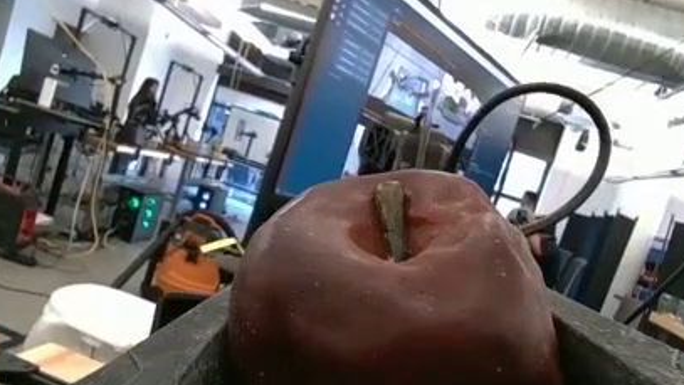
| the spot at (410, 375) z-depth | 77 millimetres |
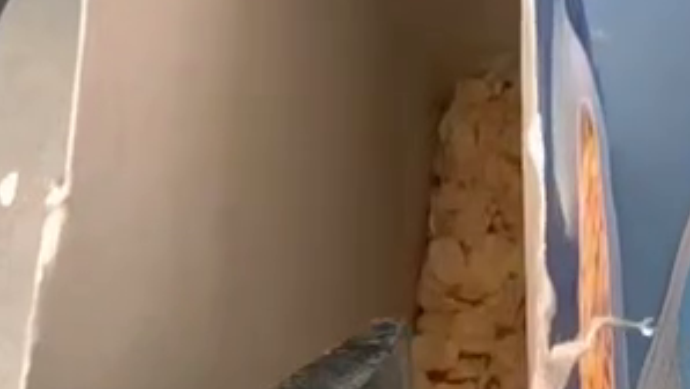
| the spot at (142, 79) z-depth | 118 millimetres |
